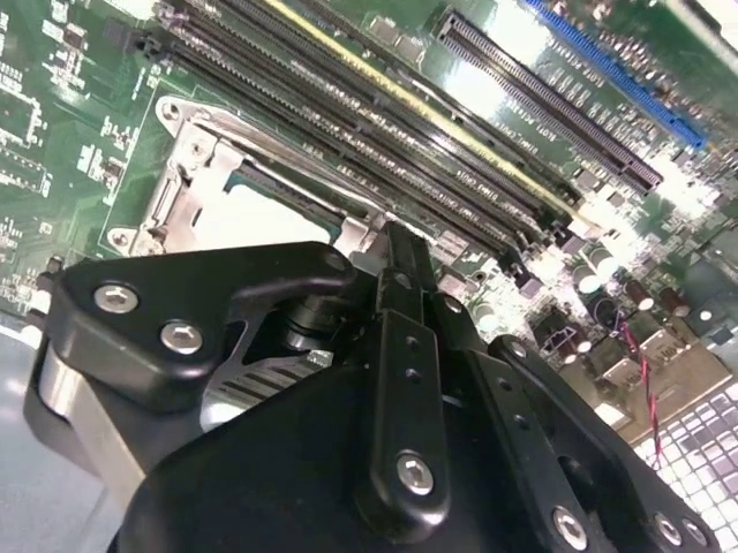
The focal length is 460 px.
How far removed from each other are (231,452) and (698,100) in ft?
0.406

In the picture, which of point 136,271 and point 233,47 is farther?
point 233,47

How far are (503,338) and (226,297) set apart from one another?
0.072 meters

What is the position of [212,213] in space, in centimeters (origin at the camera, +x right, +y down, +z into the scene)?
(-5.5, -2.1, 16.1)

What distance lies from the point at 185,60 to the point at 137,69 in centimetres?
1.8

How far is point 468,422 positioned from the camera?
0.289ft

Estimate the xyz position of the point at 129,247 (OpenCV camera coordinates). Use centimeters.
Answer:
(-9.1, -1.0, 17.4)

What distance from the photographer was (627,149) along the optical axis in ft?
0.486

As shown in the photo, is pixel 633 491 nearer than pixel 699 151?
Yes

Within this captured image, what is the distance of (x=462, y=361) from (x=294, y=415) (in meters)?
0.042

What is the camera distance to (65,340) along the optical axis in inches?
2.63

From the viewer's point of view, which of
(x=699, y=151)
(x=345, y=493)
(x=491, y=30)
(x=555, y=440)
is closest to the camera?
(x=345, y=493)

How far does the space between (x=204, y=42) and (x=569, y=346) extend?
0.178 m

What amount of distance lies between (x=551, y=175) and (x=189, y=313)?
130 mm

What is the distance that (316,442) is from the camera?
2.72 inches

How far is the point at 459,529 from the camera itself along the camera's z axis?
0.065m

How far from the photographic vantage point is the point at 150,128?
0.153 metres

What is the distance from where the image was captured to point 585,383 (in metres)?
0.197

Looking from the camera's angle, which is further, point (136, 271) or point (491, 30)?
point (491, 30)

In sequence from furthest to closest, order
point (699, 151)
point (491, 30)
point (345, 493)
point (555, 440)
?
point (699, 151), point (491, 30), point (555, 440), point (345, 493)

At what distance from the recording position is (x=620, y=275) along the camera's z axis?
0.185m

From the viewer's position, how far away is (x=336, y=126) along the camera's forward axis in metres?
0.151

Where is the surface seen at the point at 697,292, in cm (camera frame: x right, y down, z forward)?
(13.3, 0.7, 18.2)
